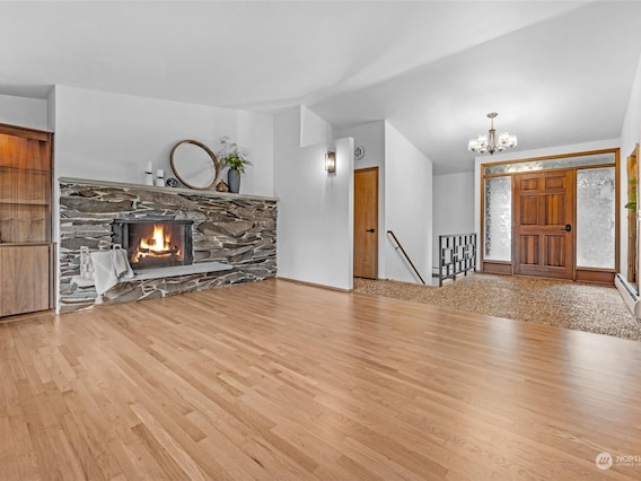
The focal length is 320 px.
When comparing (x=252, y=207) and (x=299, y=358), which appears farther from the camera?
(x=252, y=207)

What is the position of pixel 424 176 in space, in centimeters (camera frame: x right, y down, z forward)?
(240, -147, 730)

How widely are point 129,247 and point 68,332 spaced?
149cm

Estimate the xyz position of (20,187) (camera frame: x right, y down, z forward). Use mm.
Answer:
(-3519, -616, 3689)

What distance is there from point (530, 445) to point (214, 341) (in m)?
2.30

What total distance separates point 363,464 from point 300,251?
431 cm

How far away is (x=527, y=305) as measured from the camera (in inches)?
159

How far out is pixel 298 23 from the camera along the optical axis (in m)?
3.15

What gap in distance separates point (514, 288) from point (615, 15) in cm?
360

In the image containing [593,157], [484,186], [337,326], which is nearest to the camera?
[337,326]

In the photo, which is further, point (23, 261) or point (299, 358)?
point (23, 261)

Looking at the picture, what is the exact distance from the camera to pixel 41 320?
3.43 meters

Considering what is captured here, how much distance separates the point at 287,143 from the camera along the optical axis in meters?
5.69

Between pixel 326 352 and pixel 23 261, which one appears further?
pixel 23 261

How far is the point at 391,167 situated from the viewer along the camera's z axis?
5885mm

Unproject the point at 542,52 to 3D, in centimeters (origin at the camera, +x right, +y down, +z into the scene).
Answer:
(265, -225, 380)

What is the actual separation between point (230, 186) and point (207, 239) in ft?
3.13

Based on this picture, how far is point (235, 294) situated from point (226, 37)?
3.20 metres

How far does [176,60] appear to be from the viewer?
3578 millimetres

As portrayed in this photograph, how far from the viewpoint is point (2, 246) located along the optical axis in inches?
130

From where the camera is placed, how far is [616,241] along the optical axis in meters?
5.47

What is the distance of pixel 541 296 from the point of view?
4.57 m

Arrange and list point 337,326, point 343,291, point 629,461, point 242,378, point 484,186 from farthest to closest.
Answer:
point 484,186
point 343,291
point 337,326
point 242,378
point 629,461
